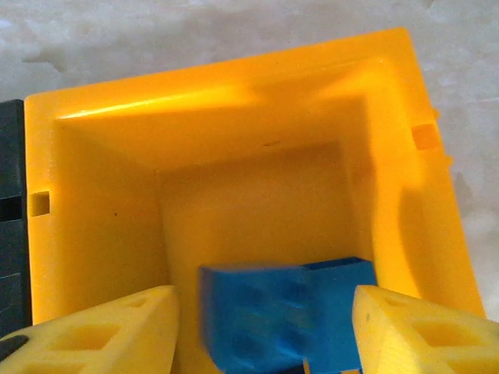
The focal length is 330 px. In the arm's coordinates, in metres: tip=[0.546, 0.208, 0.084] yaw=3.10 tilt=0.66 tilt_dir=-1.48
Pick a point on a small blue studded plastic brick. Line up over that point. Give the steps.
Small blue studded plastic brick: pixel (256, 312)
Going straight down, the gripper lands at: (272, 290)
Error right in the image ≈ -0.006 m
Error up in the image ≈ -0.007 m
Image right, in the arm's axes = (cos(yaw), sin(yaw)) = (cos(3.10), sin(3.10)) = (-0.999, 0.042)
Image up, in the arm's axes = (-sin(yaw), cos(yaw)) = (-0.042, -0.999)
Move = error right × image right + error up × image up = -0.006 × (-0.999, 0.042) + (-0.007) × (-0.042, -0.999) = (0.006, 0.007) m
Target = tip + move = (0.546, 0.208) + (0.006, 0.007) = (0.552, 0.215) m
Length of the move = √(0.006² + 0.007²) = 0.009 m
Lined up already (within 0.02 m)? 0.009 < 0.02, so yes
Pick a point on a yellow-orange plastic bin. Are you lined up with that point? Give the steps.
Yellow-orange plastic bin: pixel (215, 81)
Going straight down, the gripper lands at: (272, 290)
Error right in the image ≈ -0.014 m
Error up in the image ≈ 0.064 m
Image right, in the arm's axes = (cos(yaw), sin(yaw)) = (cos(3.10), sin(3.10)) = (-0.999, 0.042)
Image up, in the arm's axes = (-sin(yaw), cos(yaw)) = (-0.042, -0.999)
Move = error right × image right + error up × image up = -0.014 × (-0.999, 0.042) + 0.064 × (-0.042, -0.999) = (0.011, -0.065) m
Target = tip + move = (0.546, 0.208) + (0.011, -0.065) = (0.557, 0.143) m
Length of the move = √(0.011² + (-0.065)²) = 0.066 m
Lined up (within 0.02 m)? 0.066 ≥ 0.02, so no
